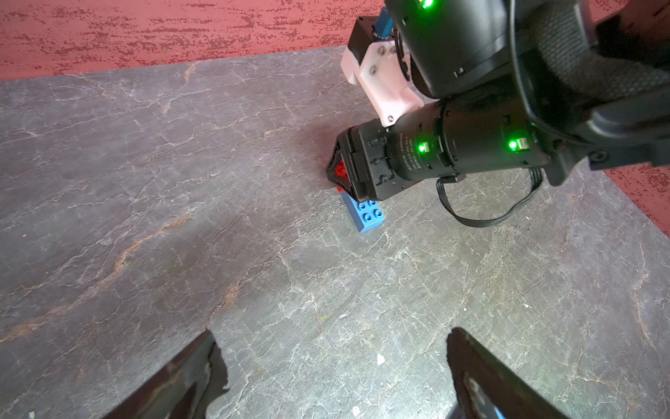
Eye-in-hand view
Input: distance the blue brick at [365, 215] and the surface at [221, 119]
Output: A straight line from the blue brick at [365, 215] to the surface at [221, 119] would be 24.0cm long.
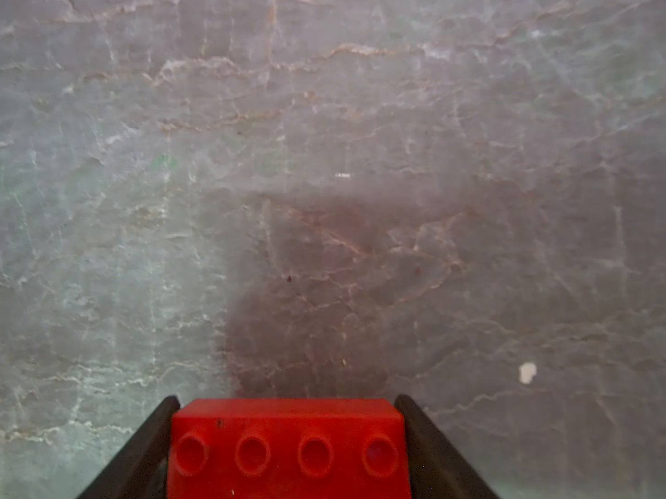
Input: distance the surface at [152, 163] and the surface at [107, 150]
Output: A straight line from the surface at [152, 163] to the surface at [107, 150] would be 2.4cm long.
